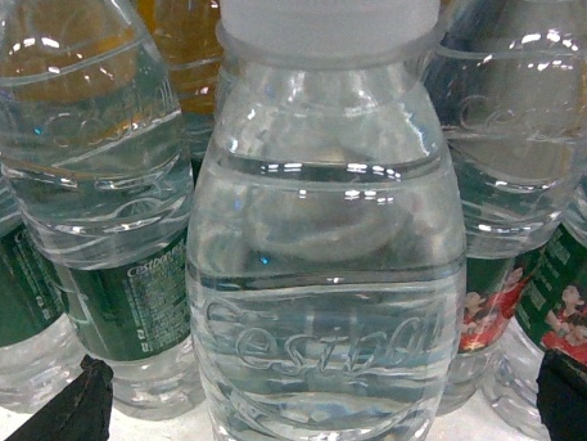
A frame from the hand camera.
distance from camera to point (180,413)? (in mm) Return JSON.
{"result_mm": 251}
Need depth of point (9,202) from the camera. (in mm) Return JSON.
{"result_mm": 182}
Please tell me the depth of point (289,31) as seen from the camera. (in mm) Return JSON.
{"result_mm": 66}
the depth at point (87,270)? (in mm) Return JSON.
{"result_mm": 175}
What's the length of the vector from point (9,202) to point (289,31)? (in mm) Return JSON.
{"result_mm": 155}
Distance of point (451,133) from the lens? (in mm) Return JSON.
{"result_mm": 162}
